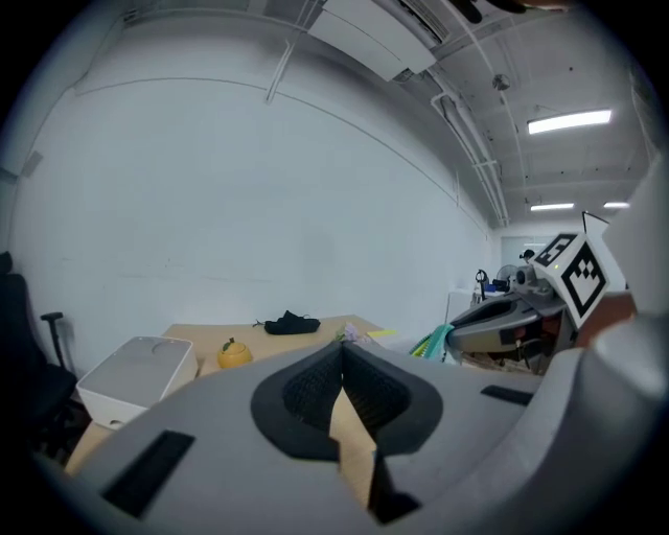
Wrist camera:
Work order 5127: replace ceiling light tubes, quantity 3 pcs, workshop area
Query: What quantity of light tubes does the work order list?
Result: The work order lists 3 pcs.
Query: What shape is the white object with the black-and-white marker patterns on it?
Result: It is shaped like a cube.
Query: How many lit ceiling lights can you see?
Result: There are three lit ceiling lights.
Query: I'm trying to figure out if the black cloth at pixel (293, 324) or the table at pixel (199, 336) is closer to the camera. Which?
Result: The table.
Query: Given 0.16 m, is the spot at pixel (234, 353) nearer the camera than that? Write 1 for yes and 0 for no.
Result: 0
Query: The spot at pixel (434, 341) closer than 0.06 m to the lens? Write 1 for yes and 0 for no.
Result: 0
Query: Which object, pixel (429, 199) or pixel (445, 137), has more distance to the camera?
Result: Pixel (445, 137).
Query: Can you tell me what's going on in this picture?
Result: A fisheye view past a grey gripper shows a wooden table by a plain white wall, with a white bin, a small yellow-orange object and a black cloth-like item, and other equipment off to the right.
